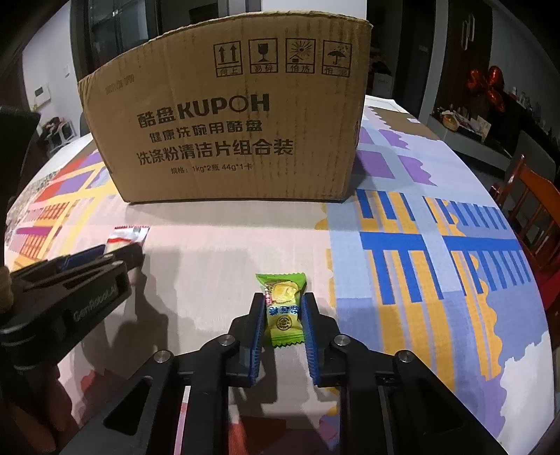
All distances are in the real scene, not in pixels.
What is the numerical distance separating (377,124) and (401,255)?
11.60 inches

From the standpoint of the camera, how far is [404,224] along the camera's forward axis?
6.70 inches

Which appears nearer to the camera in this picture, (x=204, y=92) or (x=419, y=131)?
(x=204, y=92)

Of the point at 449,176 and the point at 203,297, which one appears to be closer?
the point at 203,297

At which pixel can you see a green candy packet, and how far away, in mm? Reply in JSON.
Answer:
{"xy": [282, 308], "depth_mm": 113}

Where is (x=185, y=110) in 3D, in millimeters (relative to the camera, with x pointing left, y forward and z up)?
(67, 117, 90)

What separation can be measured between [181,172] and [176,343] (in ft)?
0.437

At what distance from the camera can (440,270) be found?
0.140 meters

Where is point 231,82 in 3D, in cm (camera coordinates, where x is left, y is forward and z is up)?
(3.2, 10.4, 9.7)

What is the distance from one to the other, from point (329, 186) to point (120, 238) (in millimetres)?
195

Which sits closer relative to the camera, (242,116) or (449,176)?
(242,116)

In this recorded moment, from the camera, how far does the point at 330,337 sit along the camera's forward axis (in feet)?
0.273

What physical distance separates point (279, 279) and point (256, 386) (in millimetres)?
65

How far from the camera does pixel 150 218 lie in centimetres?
18.0

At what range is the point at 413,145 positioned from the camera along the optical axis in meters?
0.276

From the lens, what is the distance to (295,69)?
0.097 metres

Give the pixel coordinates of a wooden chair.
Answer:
[535, 217]

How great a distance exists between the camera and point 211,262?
15.0 cm

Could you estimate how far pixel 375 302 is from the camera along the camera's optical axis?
128 millimetres

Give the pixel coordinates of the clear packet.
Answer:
[126,236]
